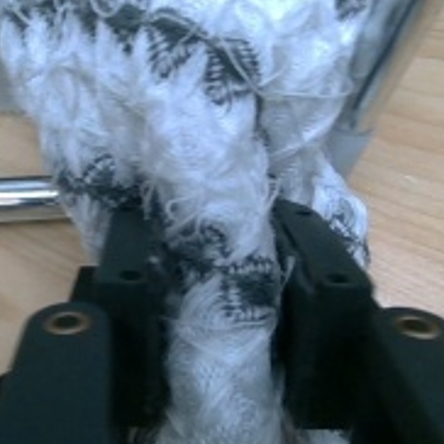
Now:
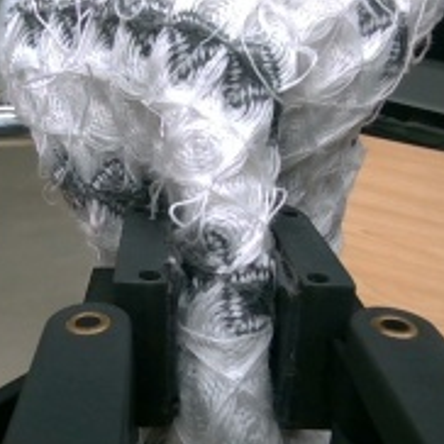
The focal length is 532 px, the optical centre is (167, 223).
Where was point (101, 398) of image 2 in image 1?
on the gripper
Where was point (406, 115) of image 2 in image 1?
out of view
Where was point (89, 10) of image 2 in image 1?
moved
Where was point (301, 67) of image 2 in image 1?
moved
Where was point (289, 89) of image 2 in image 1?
moved
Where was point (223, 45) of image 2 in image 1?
moved
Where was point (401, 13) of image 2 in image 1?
moved
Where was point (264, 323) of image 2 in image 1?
moved
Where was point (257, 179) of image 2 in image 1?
moved
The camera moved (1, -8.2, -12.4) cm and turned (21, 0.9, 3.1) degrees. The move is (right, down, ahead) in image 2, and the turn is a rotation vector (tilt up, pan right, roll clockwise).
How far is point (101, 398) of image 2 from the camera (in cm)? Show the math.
Same point in image 1: it moves with the camera, so can't triangulate
Estimated depth: about 5.7 cm
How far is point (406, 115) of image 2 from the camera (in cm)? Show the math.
Same point in image 1: out of view, so can't triangulate
Estimated depth: about 170.2 cm
